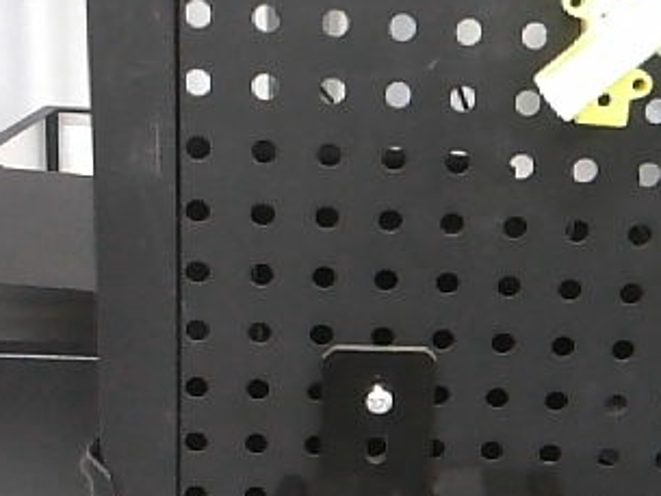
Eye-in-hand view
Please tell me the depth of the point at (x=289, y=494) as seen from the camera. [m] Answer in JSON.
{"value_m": 0.106}
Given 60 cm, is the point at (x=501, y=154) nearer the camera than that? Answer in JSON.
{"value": true}
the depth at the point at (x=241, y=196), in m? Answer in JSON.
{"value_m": 0.265}
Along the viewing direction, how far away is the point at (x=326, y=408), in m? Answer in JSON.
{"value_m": 0.280}
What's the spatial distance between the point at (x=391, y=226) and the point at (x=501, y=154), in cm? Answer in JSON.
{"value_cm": 3.4}
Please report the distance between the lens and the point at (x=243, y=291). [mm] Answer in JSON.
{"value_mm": 273}
